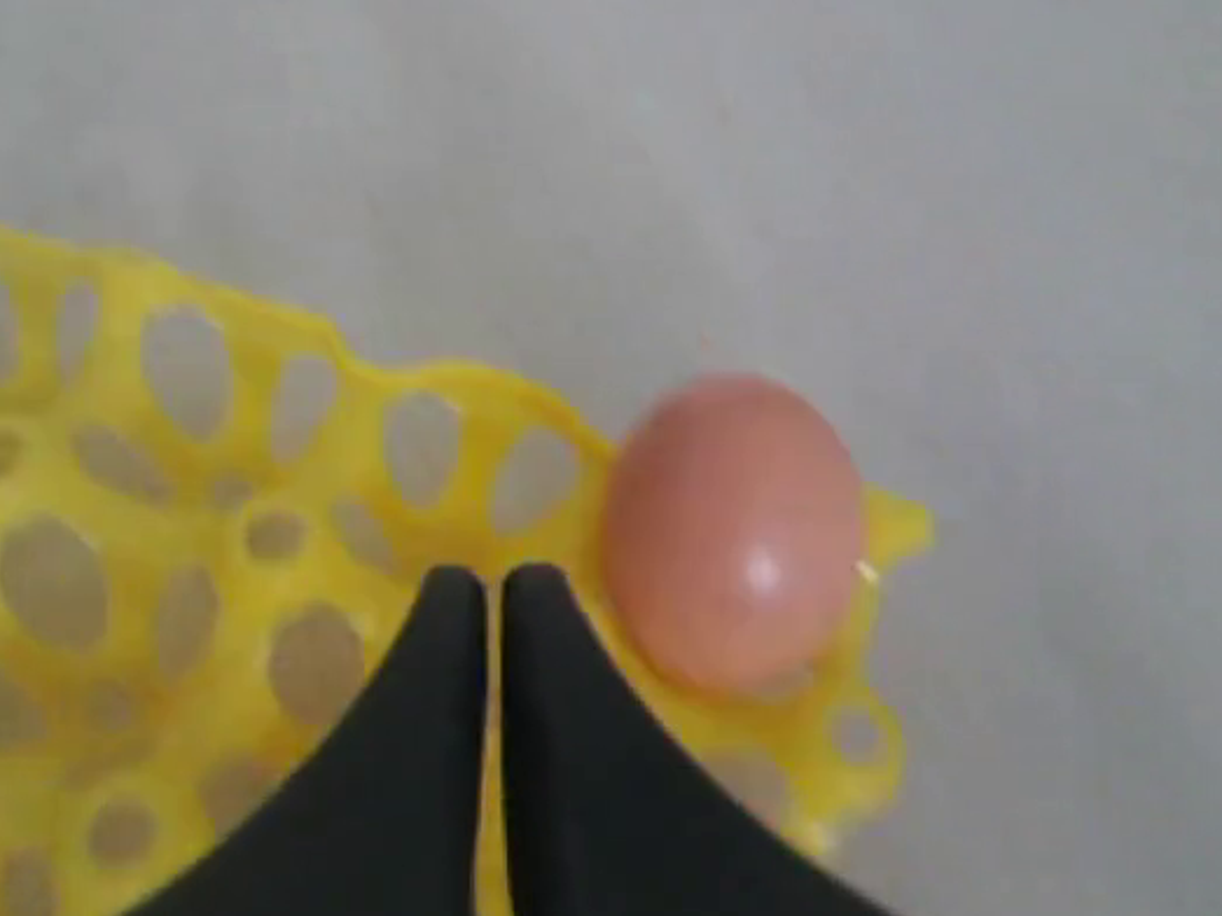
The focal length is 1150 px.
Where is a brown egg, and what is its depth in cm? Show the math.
Pixel: (734, 517)
Opposite edges: (732, 377), (732, 692)
Size in the image = 692 - 377 = 315 px
Physical size ≈ 5.2 cm
Distance = focal length · physical size / size in the image = 1150 · 5.2 / 315 = 19.0 cm
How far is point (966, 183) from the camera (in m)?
0.311
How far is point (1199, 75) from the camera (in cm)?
34.1
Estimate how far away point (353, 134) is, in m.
0.307
